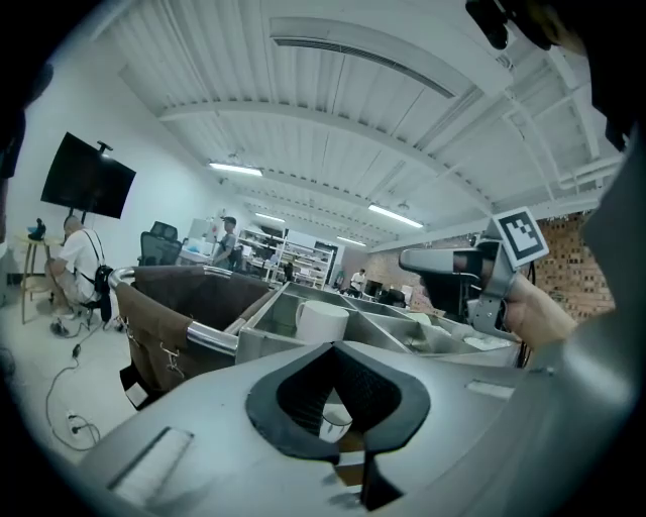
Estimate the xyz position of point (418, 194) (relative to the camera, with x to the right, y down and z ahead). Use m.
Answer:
(1.599, -1.116, 2.262)

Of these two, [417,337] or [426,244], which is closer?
[417,337]

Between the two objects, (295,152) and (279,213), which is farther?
(279,213)

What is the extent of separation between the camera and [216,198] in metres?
3.478

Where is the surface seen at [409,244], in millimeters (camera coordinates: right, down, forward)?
(2104, -362, 3520)

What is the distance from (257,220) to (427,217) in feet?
14.737

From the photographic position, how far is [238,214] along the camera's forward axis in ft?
14.136

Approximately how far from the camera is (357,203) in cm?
305.1

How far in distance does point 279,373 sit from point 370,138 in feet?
6.547

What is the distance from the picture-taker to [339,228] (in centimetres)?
416.7

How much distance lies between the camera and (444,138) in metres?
1.134

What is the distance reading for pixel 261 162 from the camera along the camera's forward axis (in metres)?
2.602

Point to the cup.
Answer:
(321,321)

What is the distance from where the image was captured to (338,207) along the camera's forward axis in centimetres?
371.1

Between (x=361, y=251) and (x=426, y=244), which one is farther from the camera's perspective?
(x=361, y=251)

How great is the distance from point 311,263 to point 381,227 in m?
2.106

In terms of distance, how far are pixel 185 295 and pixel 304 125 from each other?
2.221 metres

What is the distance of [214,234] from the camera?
10.631 ft
